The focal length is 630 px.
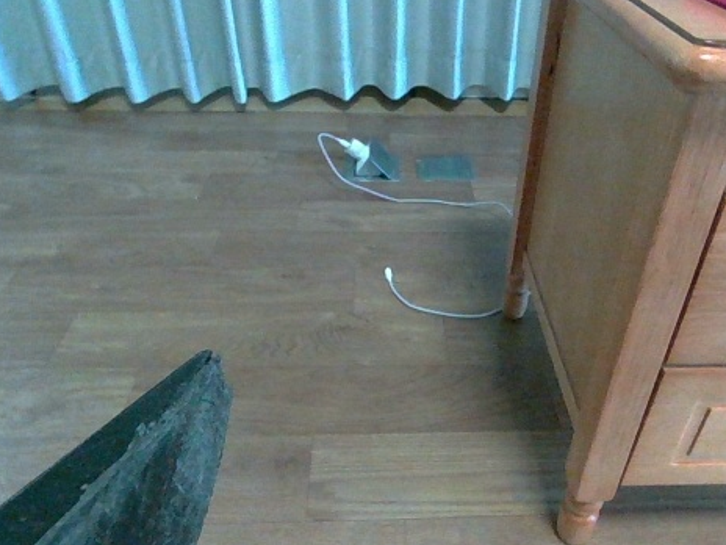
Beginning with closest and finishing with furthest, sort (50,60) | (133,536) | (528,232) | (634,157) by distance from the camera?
1. (133,536)
2. (634,157)
3. (528,232)
4. (50,60)

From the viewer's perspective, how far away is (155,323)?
0.959 metres

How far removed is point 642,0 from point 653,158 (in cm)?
10.7

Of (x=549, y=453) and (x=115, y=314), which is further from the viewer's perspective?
(x=115, y=314)

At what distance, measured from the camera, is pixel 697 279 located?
412 mm

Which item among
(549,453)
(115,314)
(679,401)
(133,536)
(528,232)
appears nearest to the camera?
(133,536)

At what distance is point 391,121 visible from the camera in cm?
160.3

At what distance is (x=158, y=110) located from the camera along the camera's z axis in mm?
1648

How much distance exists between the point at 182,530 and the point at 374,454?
2.238 ft

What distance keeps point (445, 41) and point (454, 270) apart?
796 mm

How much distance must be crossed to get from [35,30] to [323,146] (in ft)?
2.537

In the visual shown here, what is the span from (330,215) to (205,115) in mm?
615

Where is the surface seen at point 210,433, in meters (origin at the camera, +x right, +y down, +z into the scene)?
(-0.023, 0.025, 0.099)

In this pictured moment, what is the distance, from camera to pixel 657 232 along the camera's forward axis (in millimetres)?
391

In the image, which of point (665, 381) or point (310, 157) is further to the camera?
point (310, 157)

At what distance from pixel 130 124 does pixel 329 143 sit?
0.504 meters

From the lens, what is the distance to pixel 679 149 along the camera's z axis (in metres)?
0.352

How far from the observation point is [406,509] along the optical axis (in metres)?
0.684

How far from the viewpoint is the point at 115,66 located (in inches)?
63.54

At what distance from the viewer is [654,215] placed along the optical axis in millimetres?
392

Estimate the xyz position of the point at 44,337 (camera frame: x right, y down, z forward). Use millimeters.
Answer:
(-456, 92, 937)

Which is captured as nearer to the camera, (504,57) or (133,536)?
(133,536)

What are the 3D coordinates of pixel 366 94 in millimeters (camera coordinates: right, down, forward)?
(13, -494, 1724)
